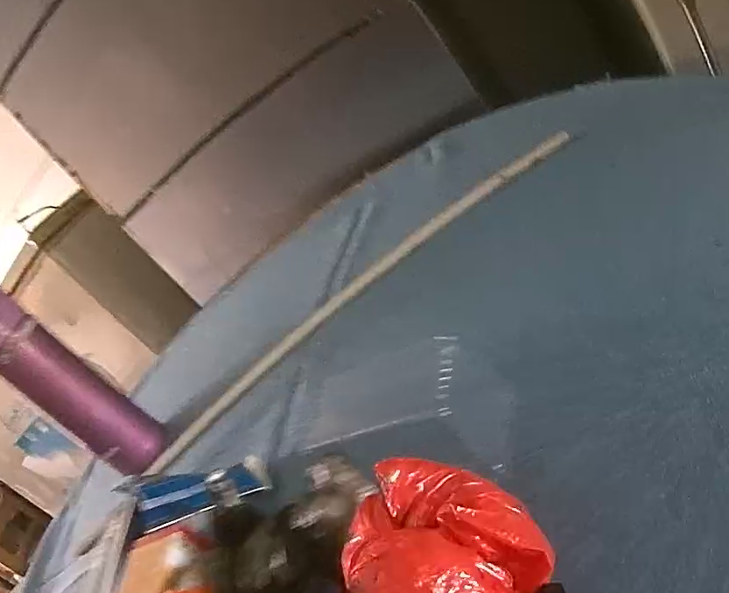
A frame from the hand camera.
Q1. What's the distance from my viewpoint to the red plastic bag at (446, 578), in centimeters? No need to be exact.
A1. 10

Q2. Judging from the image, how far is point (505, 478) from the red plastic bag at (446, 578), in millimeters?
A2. 105

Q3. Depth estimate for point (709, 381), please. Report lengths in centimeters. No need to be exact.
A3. 17

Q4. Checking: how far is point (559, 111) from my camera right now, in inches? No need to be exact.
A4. 18

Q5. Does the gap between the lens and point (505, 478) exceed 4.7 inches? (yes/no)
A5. yes

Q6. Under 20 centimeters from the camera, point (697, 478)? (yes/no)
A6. yes

